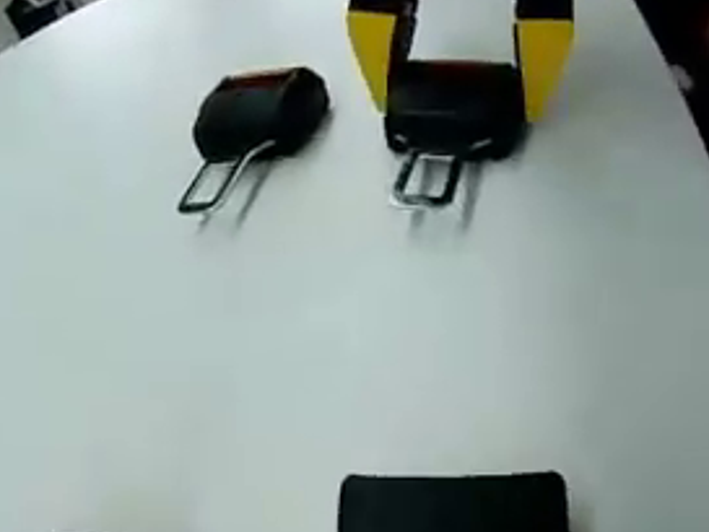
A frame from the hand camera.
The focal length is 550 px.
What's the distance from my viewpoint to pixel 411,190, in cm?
20.7
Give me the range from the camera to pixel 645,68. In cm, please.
24.9
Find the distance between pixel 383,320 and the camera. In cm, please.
17.1
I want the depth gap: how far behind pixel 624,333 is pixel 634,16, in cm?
14.1
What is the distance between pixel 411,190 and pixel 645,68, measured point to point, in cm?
15.3
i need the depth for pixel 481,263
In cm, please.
17.9
